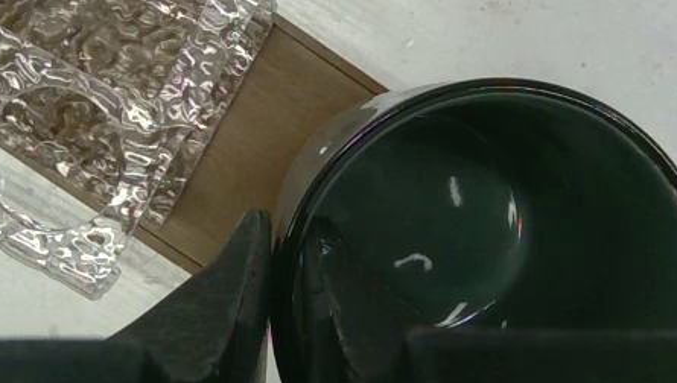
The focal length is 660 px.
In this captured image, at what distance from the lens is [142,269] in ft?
0.913

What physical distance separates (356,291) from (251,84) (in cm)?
16.7

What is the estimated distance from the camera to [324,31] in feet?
0.899

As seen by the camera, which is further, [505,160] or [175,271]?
[175,271]

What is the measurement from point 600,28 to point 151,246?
21.1 cm

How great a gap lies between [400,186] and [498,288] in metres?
0.037

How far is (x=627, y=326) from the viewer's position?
0.495ft

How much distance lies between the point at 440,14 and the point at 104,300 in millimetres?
187

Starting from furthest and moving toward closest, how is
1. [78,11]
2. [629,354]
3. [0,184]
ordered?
1. [0,184]
2. [78,11]
3. [629,354]

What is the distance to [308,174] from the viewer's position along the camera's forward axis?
0.440 ft

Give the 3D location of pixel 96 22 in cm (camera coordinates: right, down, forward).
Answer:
(-9.1, -6.4, 24.0)

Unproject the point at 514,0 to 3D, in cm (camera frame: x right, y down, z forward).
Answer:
(7.5, -8.1, 28.0)

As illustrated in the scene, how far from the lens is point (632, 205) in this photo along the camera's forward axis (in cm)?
14.5

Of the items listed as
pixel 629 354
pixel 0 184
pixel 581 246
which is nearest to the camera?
pixel 629 354

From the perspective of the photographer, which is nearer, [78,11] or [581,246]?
[581,246]

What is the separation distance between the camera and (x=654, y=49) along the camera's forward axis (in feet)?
0.946

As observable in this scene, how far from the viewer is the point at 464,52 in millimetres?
281

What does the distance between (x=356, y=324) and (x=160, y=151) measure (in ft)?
0.324

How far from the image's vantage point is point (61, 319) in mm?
278

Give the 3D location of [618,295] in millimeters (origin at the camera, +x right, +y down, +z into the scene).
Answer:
(63, 23, 154)

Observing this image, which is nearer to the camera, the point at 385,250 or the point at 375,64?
the point at 385,250

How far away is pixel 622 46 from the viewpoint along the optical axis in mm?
287

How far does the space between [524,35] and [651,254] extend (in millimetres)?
159
